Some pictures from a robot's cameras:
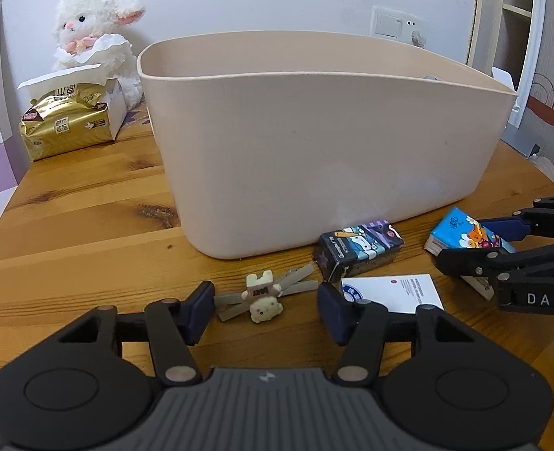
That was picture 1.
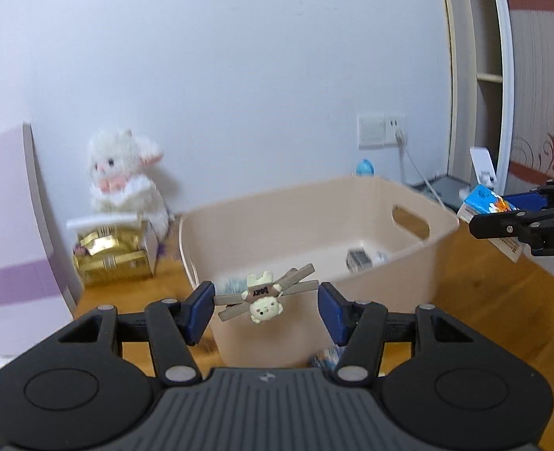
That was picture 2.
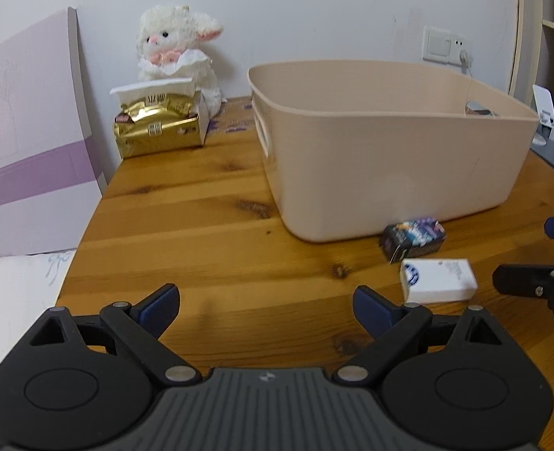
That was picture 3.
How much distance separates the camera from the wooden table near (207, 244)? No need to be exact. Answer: 26cm.
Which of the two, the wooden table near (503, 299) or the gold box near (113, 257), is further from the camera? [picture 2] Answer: The gold box.
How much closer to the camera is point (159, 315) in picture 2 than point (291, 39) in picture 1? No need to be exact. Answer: 18cm.
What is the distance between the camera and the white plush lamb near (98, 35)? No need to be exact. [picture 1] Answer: 31cm.
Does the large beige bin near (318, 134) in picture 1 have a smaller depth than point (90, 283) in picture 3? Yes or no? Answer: Yes.
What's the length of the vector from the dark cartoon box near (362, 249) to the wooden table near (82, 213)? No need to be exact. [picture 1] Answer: 23cm.
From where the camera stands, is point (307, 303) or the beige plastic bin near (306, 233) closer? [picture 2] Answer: Point (307, 303).
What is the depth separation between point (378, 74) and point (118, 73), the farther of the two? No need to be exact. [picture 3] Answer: 17cm.
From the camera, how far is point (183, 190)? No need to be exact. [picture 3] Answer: 33cm.
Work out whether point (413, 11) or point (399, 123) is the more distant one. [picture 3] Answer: Point (413, 11).
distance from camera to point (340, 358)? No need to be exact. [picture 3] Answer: 17cm.
